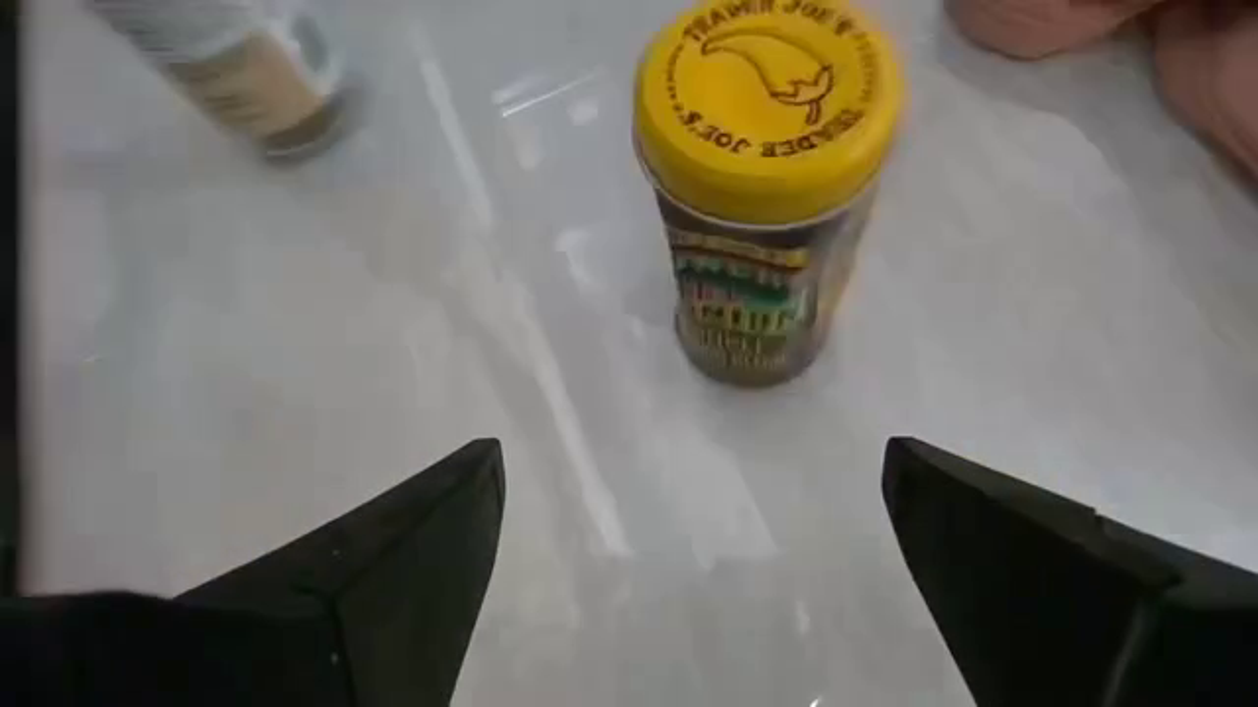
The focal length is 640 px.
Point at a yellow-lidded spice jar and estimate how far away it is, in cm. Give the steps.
Location: (771, 95)
Edges: (657, 192), (873, 192)
Span in pixels = 873 - 657 = 216 px
Physical span ≈ 3.9 cm
Depth = focal length · physical span / span in pixels = 640 · 3.9 / 216 = 11.6 cm
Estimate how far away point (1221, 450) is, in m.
0.181
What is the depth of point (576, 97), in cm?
26.2
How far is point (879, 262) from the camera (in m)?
0.217
